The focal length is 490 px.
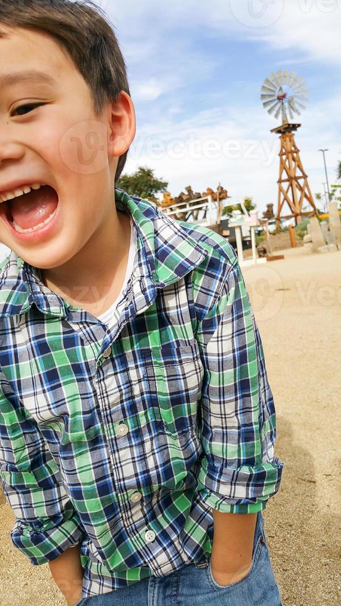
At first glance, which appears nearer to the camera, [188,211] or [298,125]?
[188,211]

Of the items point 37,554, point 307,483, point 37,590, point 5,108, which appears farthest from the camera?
point 307,483

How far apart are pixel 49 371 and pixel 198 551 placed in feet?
1.81

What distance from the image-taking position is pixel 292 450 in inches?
108

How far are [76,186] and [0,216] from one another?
0.60ft

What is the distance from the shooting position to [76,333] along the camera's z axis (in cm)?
108

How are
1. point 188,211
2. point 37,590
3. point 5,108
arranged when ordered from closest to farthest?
point 5,108, point 37,590, point 188,211

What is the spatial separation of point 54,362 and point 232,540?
1.87ft

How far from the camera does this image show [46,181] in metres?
0.97

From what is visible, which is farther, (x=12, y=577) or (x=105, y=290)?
(x=12, y=577)

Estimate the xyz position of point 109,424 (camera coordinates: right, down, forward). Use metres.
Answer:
(-0.13, 0.26, 1.08)

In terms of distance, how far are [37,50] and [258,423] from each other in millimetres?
900

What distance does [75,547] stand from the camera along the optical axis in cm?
122

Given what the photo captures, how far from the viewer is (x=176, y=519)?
3.79 ft

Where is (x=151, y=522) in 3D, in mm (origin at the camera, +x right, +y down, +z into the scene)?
(-45, 506, 1138)

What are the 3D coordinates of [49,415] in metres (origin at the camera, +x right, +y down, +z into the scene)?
(-0.26, 0.24, 1.08)

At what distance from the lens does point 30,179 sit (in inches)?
37.5

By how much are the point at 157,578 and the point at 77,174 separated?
3.09 ft

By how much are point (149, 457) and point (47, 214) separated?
570 mm

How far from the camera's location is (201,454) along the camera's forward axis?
1.21 meters

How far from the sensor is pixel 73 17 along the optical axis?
1.07 metres

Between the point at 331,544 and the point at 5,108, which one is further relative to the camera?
the point at 331,544

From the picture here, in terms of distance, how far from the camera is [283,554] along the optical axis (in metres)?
1.99
